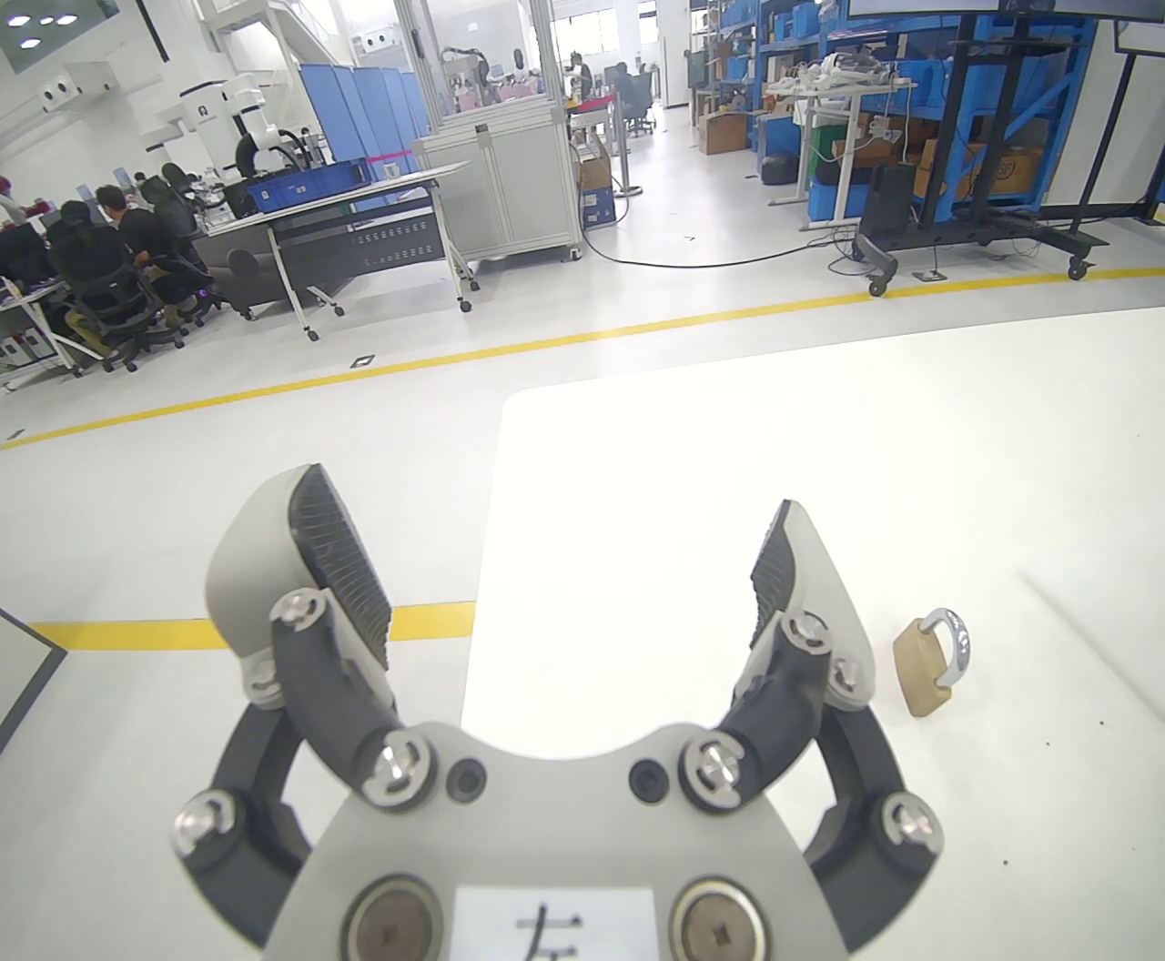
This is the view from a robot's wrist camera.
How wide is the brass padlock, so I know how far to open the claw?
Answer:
4.1 cm
